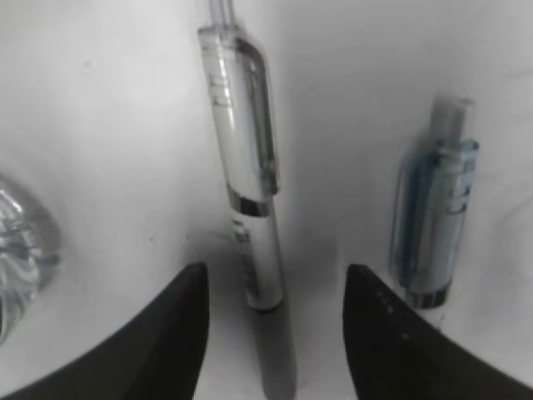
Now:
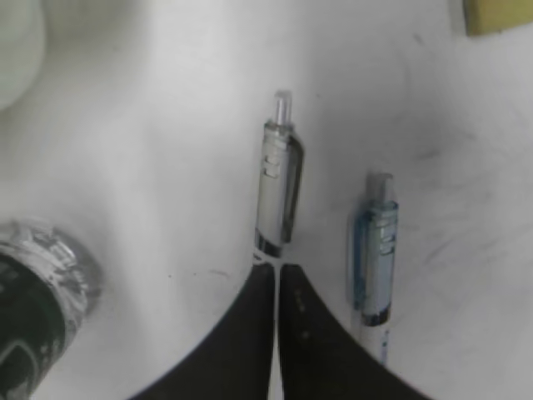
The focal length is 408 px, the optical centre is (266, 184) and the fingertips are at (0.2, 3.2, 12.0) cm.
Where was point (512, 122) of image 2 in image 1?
out of view
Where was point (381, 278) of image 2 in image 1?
[443, 246]
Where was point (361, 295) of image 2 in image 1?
[411, 269]
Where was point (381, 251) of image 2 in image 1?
[448, 209]
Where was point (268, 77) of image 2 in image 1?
out of view
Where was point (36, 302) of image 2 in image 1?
out of view
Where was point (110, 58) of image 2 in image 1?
out of view
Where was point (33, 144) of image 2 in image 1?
out of view
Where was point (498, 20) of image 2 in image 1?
out of view
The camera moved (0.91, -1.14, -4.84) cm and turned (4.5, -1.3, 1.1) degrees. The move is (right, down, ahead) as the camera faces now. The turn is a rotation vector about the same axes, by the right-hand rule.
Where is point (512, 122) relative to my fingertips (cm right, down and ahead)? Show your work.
Same point in image 1: out of view, so can't triangulate
Depth ≈ 15.4 cm
Right of the camera = (x − centre x) × depth ÷ focal length = (512 − 266) × 15.4 ÷ 408 = 9.3 cm
Down from the camera = (y − centre y) × depth ÷ focal length = (122 − 184) × 15.4 ÷ 408 = -2.3 cm
From the fingertips = (right, down, depth) − fingertips = (9.3, -2.3, 15.4) − (0.2, 3.2, 12.0) = (9.1, -5.5, 3.4) cm
Would the fingertips close on that exact spot? no
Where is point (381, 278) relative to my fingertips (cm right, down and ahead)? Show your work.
Same point in image 1: (443, 246)
Lens distortion: small
With the camera's turn undone = (443, 246) rotated by (-4.5, 1.3, -1.1) degrees = (458, 276)
Parallax in x = 458 − 381 = 77 px
Pixels from centre = 458 − 266 = 192 px
Depth = (focal length × move right − pixels from centre × move ahead) ÷ parallax = (408 × 0.91 − 192 × (-4.84)) ÷ 77 = (371.28 − (-929.28)) ÷ 77 = 1300.56 ÷ 77 = 16.9 cm
Right of the camera = (x − centre x) × depth ÷ focal length = (381 − 266) × 16.9 ÷ 408 = 4.8 cm
Down from the camera = (y − centre y) × depth ÷ focal length = (278 − 184) × 16.9 ÷ 408 = 3.9 cm
From the fingertips = (right, down, depth) − fingertips = (4.8, 3.9, 16.9) − (0.2, 3.2, 12.0) = (4.6, 0.7, 4.9) cm
Would the fingertips close on that exact spot? no
